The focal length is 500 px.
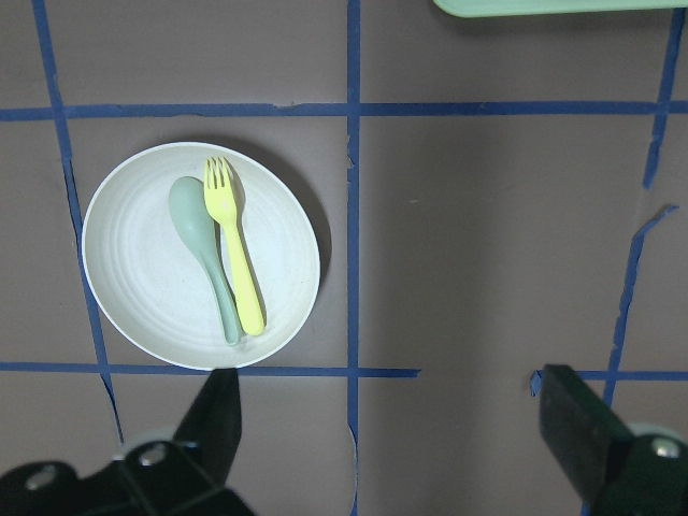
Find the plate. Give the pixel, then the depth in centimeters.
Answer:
[140, 280], 44.3 centimeters

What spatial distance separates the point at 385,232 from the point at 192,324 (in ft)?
0.632

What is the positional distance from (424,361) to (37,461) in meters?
0.416

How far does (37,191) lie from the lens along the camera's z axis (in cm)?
43.0

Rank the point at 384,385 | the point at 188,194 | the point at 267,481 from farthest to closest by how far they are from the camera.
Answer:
the point at 267,481 > the point at 384,385 > the point at 188,194

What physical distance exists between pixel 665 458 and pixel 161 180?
0.398 m

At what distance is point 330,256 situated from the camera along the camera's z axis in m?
0.439

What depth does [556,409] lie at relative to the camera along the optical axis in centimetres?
13.2

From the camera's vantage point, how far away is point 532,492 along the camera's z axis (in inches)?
20.03

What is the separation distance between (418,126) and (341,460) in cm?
33.3

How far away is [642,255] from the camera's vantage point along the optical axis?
426 millimetres

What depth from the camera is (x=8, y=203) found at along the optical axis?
43.4 cm

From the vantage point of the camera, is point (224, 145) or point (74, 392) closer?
point (224, 145)

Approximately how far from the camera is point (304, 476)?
0.514 meters

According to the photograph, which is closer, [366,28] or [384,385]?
[366,28]

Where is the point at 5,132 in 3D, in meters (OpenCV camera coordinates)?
(-0.287, -0.102, 0.414)

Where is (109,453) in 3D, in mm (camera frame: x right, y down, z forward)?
(-250, 202, 515)

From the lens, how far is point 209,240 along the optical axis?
41.9 cm
